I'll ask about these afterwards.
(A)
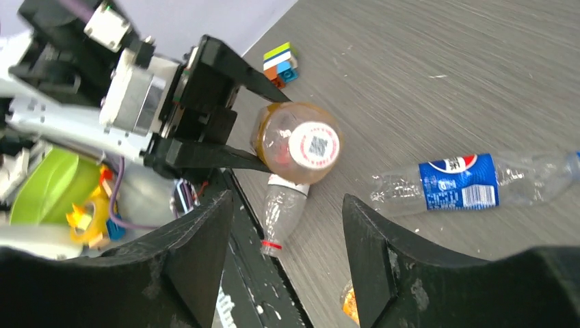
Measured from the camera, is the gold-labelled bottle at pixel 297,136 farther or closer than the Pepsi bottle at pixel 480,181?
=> Closer.
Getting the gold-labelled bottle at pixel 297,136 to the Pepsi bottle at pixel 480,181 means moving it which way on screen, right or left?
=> Right.
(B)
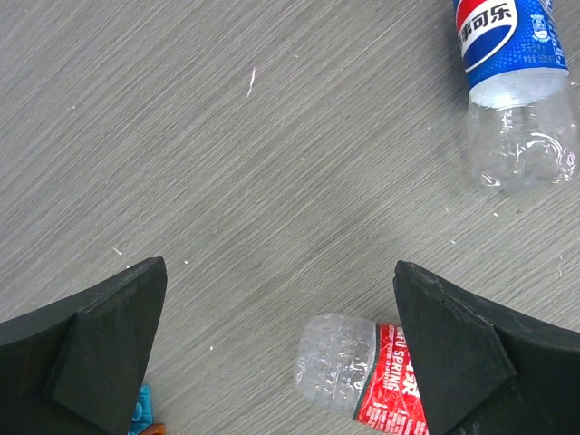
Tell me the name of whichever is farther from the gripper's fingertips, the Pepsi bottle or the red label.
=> The Pepsi bottle.
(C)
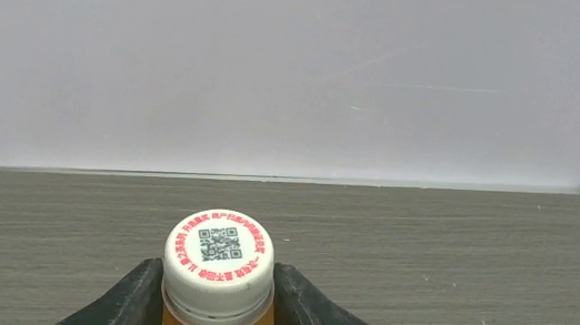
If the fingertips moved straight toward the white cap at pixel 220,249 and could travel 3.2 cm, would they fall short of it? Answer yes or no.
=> No.
